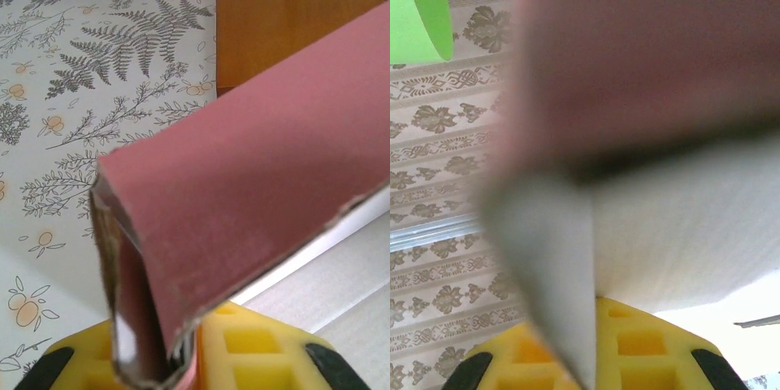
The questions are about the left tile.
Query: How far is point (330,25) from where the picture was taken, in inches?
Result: 8.7 in
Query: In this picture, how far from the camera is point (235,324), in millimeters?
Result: 73 mm
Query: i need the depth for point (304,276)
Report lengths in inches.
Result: 6.2 in
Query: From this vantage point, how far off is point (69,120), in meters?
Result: 0.230 m
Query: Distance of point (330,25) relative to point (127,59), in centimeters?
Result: 15.3 cm
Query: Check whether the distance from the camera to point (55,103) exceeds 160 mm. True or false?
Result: true
